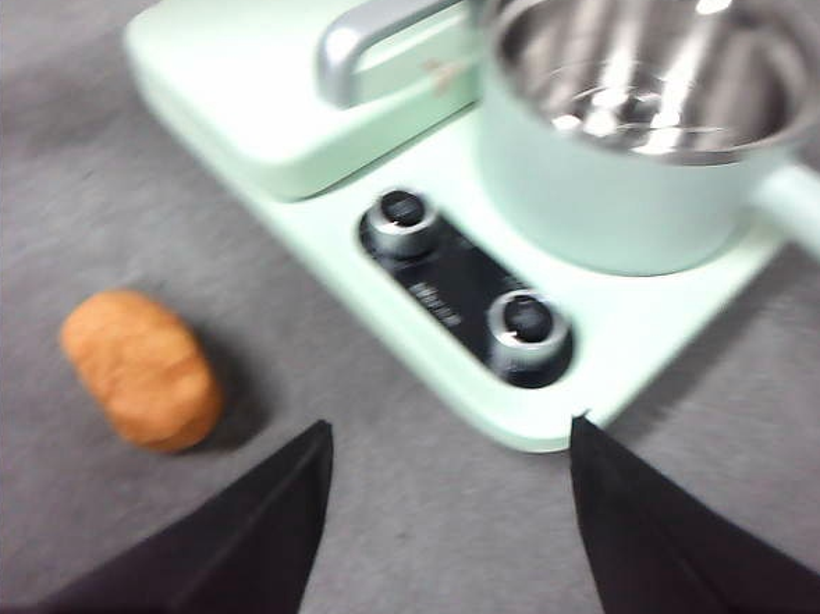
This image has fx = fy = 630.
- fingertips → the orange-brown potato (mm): 226
